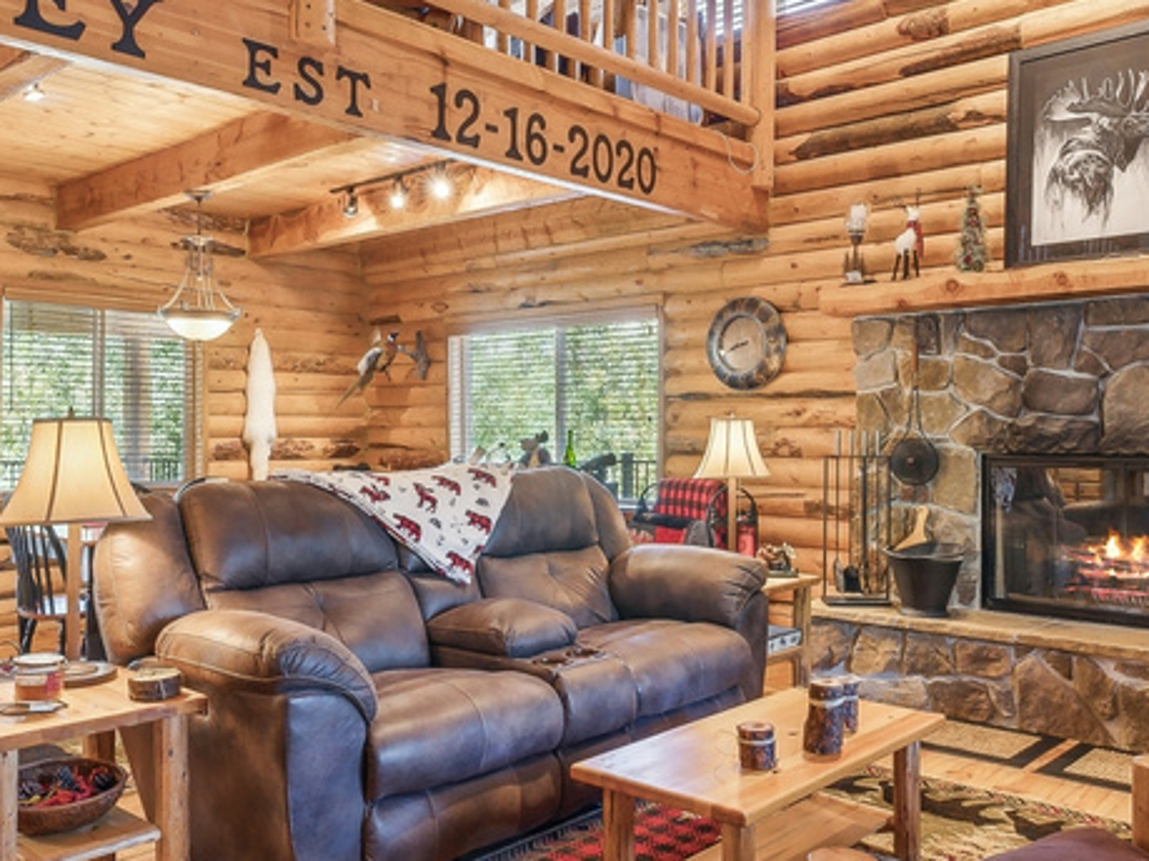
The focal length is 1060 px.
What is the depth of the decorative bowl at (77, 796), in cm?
250.5
